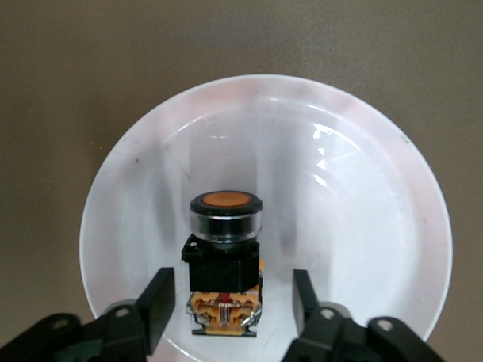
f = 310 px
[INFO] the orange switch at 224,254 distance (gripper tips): 0.03 metres
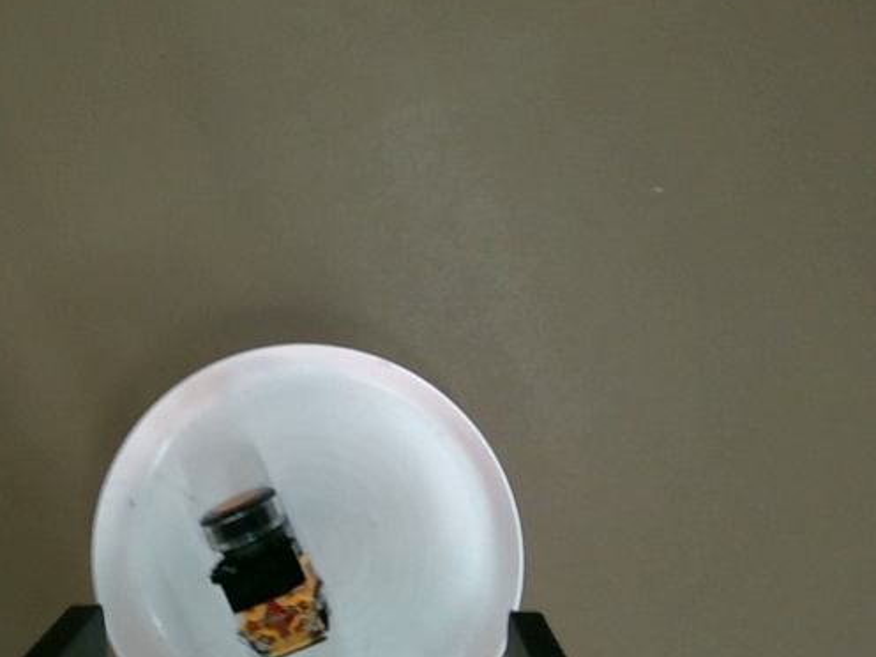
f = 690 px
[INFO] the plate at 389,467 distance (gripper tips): 0.14 metres
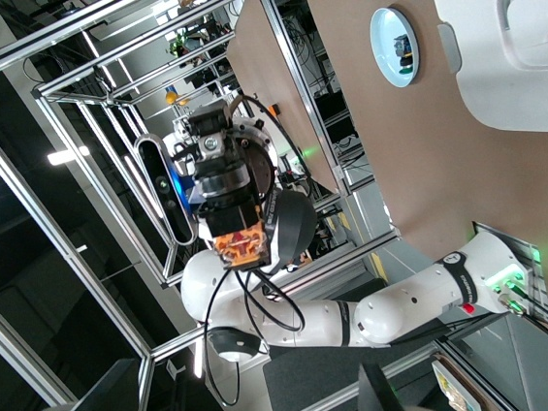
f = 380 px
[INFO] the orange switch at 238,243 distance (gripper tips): 0.25 metres
